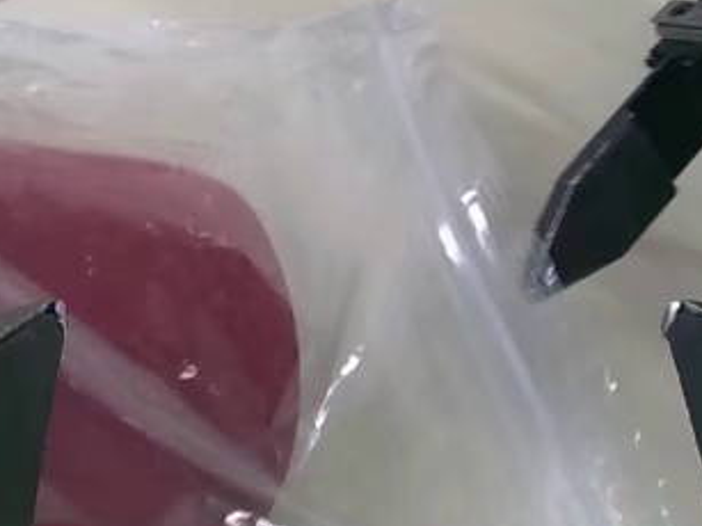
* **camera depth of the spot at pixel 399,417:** 233 mm
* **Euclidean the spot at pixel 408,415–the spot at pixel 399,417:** 3 mm
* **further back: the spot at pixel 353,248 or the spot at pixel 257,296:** The spot at pixel 353,248
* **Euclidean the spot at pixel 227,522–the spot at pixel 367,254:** 93 mm
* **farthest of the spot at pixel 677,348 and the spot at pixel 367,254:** The spot at pixel 367,254
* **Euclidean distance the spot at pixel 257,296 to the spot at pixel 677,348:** 124 mm
